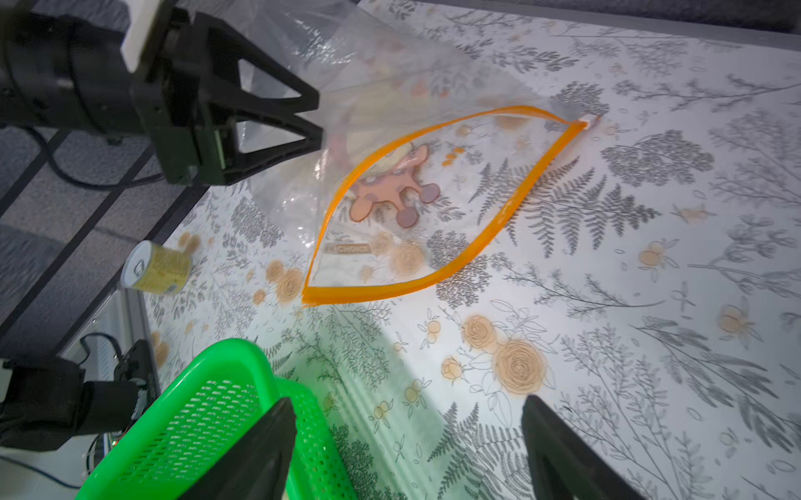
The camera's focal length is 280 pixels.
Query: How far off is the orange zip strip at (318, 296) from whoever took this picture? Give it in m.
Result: It's roughly 0.335 metres from the lens.
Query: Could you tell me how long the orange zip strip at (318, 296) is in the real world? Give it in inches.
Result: I'd put the orange zip strip at (318, 296) at 11.8 inches.
